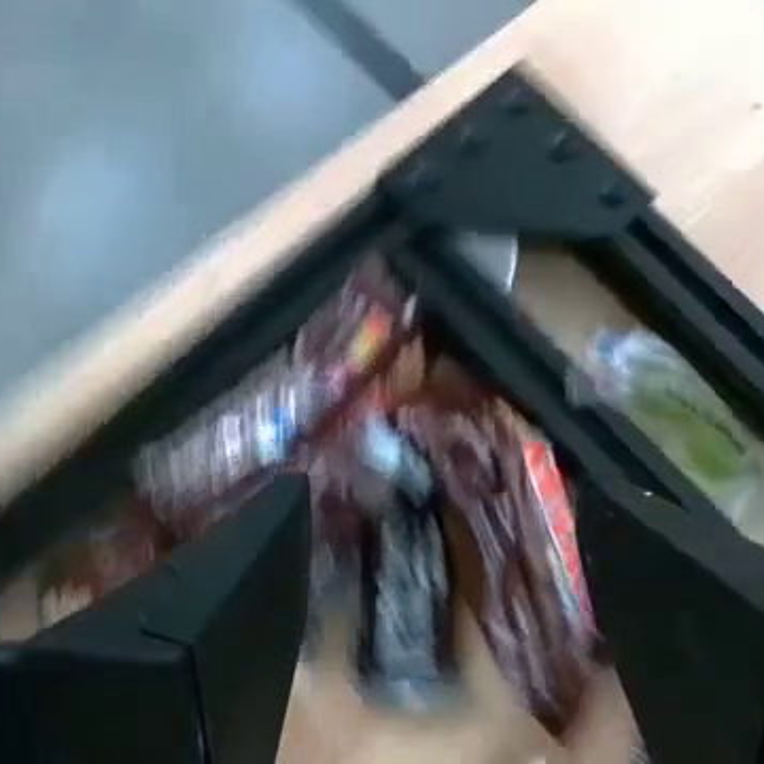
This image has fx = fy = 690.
the candy at (408, 478) distance from fingertips (cm) = 7.3
